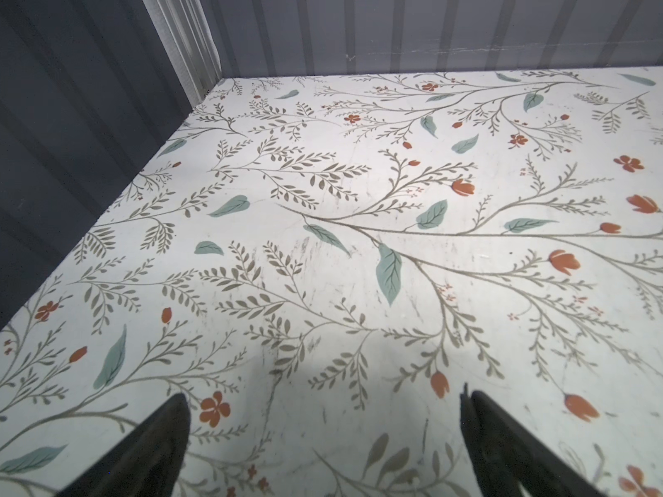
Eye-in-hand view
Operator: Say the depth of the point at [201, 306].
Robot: 16.7 centimetres
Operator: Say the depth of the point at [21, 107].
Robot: 21.7 centimetres
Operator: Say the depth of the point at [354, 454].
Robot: 11.9 centimetres
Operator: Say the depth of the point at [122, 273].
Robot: 18.8 centimetres
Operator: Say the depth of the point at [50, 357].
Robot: 15.7 centimetres
